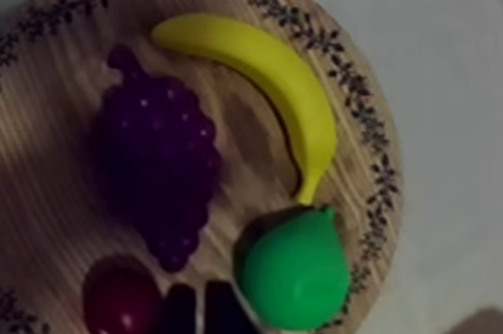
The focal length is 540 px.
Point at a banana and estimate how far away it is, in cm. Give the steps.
Pixel: (217, 37)
Endpoints: (196, 14), (330, 163)
Size in pixels = sqrt((330 - 196)^2 + (163 - 14)^2) = 200 px
True size ≈ 12.8 cm
Distance from the camera = focal length * true size / size in pixels = 540 * 12.8 / 200 = 34.6 cm
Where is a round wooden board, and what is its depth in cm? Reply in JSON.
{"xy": [33, 228], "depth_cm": 30.7}
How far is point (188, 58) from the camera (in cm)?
34.2
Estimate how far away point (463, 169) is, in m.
0.412
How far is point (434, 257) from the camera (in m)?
0.397
